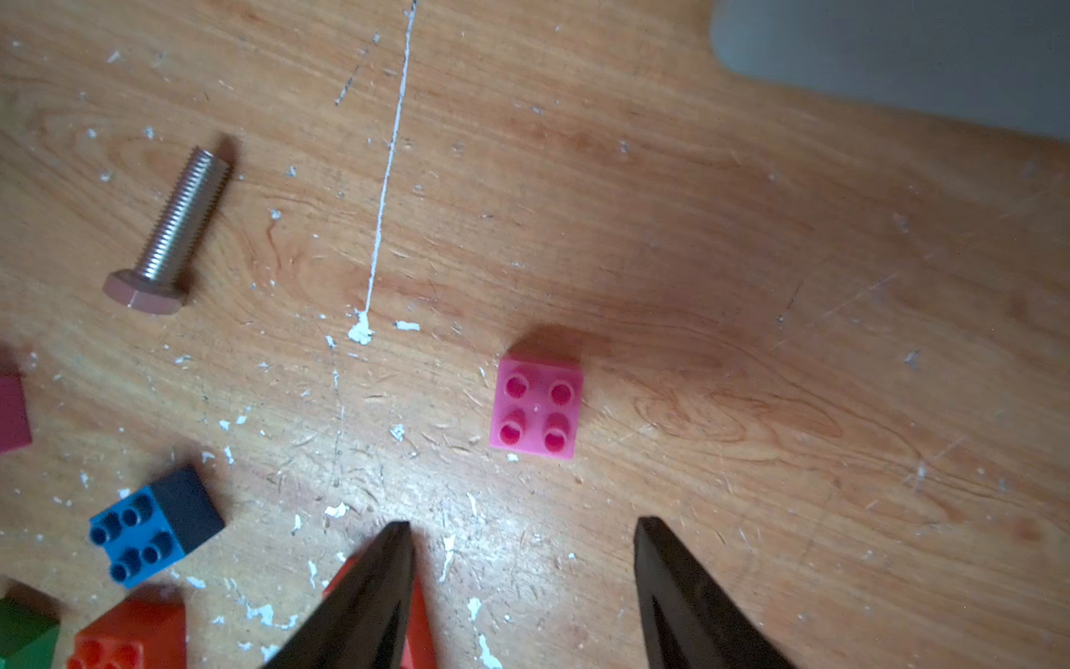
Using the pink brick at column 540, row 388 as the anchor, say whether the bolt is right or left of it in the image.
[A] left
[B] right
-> [A]
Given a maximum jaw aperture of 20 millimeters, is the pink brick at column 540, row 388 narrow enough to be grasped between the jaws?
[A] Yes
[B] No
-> [B]
